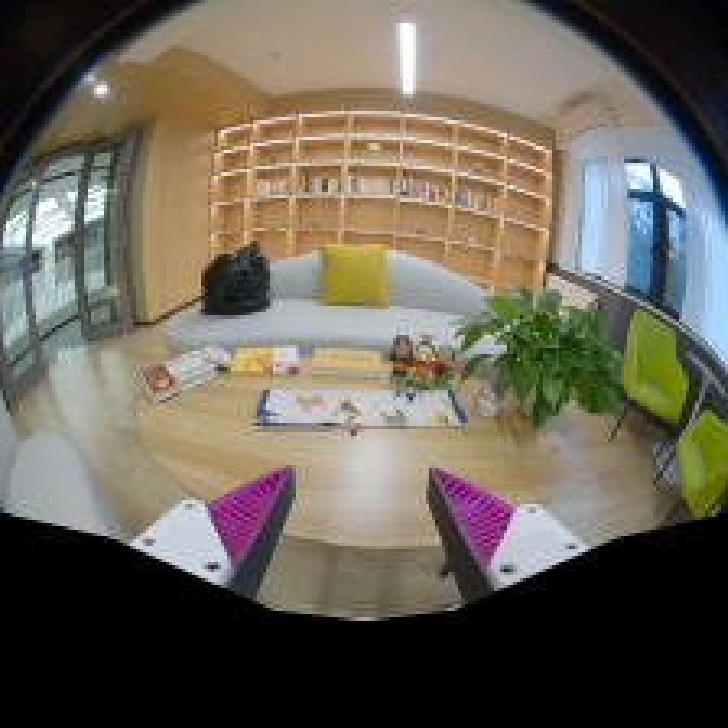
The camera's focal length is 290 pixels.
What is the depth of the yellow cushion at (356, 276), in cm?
167.9
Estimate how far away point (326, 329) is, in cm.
125.2
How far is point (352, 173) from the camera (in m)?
2.58
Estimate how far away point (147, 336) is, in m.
2.01
